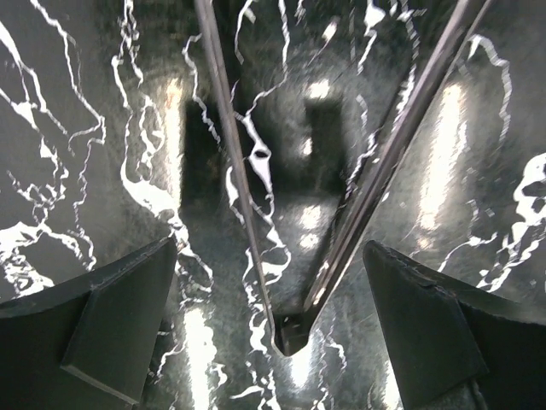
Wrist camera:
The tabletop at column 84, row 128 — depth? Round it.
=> 16 cm
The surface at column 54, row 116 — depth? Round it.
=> 16 cm
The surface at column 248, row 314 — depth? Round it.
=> 21 cm
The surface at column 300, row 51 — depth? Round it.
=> 16 cm
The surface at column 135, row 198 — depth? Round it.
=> 18 cm
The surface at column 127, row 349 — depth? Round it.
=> 10 cm
